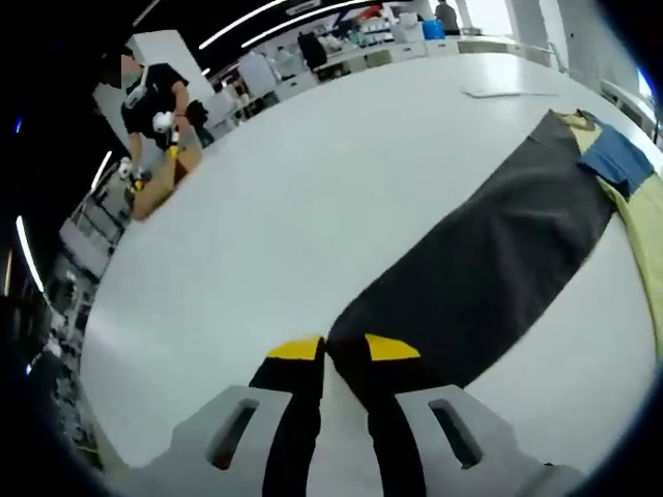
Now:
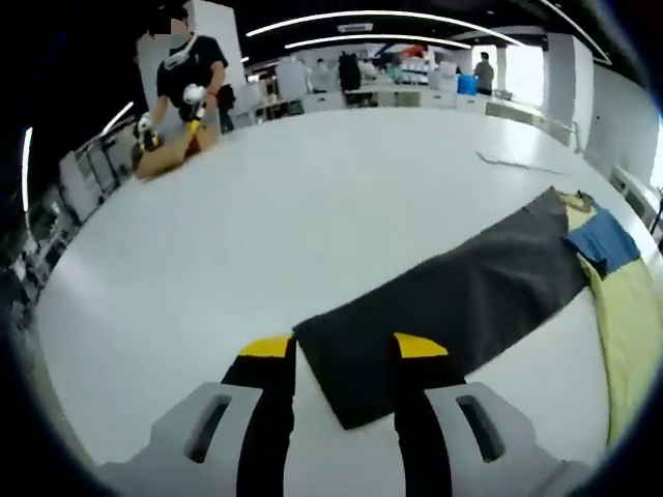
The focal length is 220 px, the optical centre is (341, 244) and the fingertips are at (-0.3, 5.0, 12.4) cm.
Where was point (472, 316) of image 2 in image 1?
[505, 273]
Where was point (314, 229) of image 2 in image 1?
[315, 217]
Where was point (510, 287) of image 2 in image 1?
[535, 229]
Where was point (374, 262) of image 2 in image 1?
[387, 235]
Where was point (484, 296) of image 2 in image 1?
[511, 246]
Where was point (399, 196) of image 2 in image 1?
[395, 157]
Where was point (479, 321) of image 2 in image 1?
[513, 278]
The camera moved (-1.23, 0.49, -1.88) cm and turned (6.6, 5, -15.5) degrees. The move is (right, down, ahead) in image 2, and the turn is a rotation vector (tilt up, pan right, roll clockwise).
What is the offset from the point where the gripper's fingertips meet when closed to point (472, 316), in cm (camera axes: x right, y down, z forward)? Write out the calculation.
Match in image 1: (505, 273)
Lens distortion: significant, but it mostly cancels in the depth
With the camera's turn undone = (505, 273) rotated by (-6.6, -5, 15.5) degrees = (465, 336)
Disparity in y = 336 - 316 = 20 px
Pixels from centre = 336 - 244 = 92 px
Depth = (focal length · move down - pixels from centre · move ahead) / disparity = (220 · 0.49 - 92 · (-1.88)) / 20 = (107.8 - (-172.96)) / 20 = 280.76 / 20 = 14.0 cm
Right of the camera ≈ 10.0 cm
Down from the camera ≈ 5.5 cm
From the fingertips = (right, down, depth) - fingertips = (10.0, 5.5, 14.0) - (-0.3, 5.0, 12.4) = (10.3, 0.5, 1.6) cm
If I closed now, would that point be between the fingertips? no
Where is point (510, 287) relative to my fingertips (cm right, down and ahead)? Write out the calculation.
Match in image 1: (535, 229)
Lens distortion: significant, but it mostly cancels in the depth
With the camera's turn undone = (535, 229) rotated by (-6.6, -5, 15.5) degrees = (499, 301)
Disparity in y = 301 - 287 = 14 px
Pixels from centre = 301 - 244 = 57 px
Depth = (focal length · move down - pixels from centre · move ahead) / disparity = (220 · 0.49 - 57 · (-1.88)) / 14 = (107.8 - (-107.16)) / 14 = 214.96 / 14 = 15.4 cm
Right of the camera ≈ 15.4 cm
Down from the camera ≈ 3.9 cm
From the fingertips = (right, down, depth) - fingertips = (15.4, 3.9, 15.4) - (-0.3, 5.0, 12.4) = (15.7, -1.1, 3.0) cm
If I closed now, would that point be between the fingertips? no
